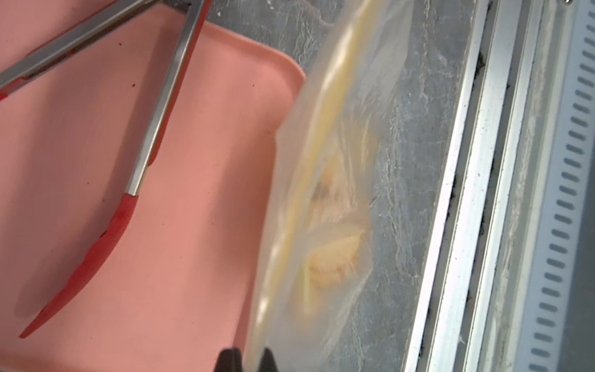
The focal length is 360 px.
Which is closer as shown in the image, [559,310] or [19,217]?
[19,217]

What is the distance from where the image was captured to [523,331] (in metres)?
0.31

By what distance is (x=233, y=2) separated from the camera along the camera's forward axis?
0.791 ft

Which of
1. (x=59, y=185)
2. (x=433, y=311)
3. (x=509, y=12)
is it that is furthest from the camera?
(x=509, y=12)

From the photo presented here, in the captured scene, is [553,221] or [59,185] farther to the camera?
[553,221]

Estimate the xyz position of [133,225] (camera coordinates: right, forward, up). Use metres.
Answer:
(-0.104, 0.216, -0.023)

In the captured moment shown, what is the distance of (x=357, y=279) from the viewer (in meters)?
0.26

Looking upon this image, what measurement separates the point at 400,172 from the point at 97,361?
0.24 m

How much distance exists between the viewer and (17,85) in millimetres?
180

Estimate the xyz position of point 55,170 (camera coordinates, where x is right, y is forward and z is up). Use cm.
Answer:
(-14.9, 20.0, 0.9)

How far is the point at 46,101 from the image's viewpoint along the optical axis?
199 millimetres

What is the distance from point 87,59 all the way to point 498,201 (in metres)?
0.32

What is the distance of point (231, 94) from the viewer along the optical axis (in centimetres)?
23.7

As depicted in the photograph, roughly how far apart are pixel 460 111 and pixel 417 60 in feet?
0.17

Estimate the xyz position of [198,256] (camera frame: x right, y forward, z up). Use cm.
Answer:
(-6.6, 22.9, -4.2)

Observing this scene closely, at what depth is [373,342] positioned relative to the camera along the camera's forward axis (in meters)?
0.27

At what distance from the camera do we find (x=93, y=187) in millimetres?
208

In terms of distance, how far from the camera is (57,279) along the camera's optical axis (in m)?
0.20

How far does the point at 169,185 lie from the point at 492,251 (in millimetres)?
248

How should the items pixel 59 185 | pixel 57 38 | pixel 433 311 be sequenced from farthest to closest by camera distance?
pixel 433 311
pixel 59 185
pixel 57 38

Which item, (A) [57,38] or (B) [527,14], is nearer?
(A) [57,38]

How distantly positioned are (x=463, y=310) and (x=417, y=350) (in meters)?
0.05

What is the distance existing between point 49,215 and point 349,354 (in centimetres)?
21.7
